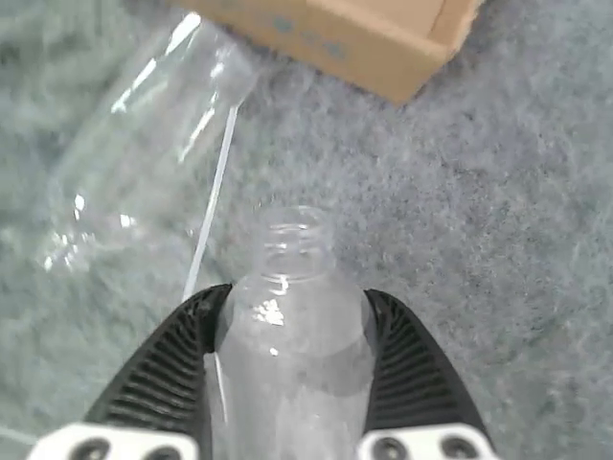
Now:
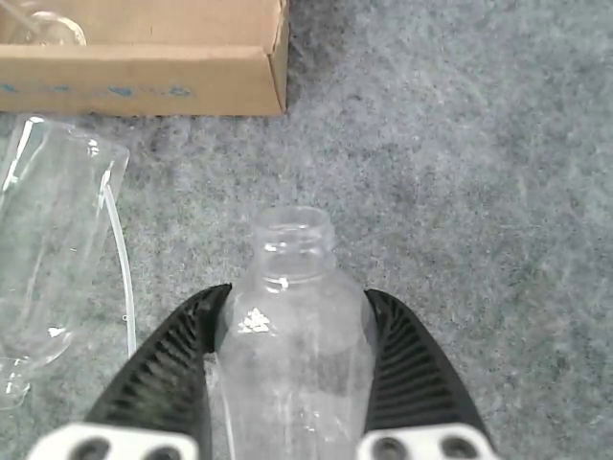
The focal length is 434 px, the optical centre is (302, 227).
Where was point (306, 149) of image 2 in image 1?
[409, 144]
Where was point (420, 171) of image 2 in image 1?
[498, 204]
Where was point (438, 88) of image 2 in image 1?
[542, 138]
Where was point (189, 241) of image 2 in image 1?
[272, 184]
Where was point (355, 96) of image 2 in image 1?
[469, 114]
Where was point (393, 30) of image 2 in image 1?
[525, 70]
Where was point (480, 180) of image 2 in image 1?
[543, 232]
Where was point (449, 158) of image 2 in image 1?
[525, 202]
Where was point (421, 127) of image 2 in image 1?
[513, 166]
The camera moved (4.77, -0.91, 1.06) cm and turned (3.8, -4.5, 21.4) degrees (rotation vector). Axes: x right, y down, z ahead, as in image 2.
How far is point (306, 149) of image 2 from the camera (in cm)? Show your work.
In image 1: (409, 144)
Lens distortion: small
With the camera's turn undone = (409, 144) rotated by (-3.8, 4.5, -21.4) degrees = (410, 132)
Disparity in x = 410 - 306 = 104 px
Pixels from centre = 410 - 302 = 108 px
Depth = (focal length * move right - pixels from centre * move ahead) / disparity = (434 * 4.77 - 108 * 1.06) / 104 = (2070.18 - 114.48) / 104 = 1955.7 / 104 = 18.8 cm
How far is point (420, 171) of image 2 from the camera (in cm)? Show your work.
In image 1: (498, 204)
Lens distortion: small
With the camera's turn undone = (498, 204) rotated by (-3.8, 4.5, -21.4) degrees = (521, 153)
Disparity in x = 521 - 420 = 101 px
Pixels from centre = 521 - 302 = 219 px
Depth = (focal length * move right - pixels from centre * move ahead) / disparity = (434 * 4.77 - 219 * 1.06) / 101 = (2070.18 - 232.14) / 101 = 1838.04 / 101 = 18.2 cm
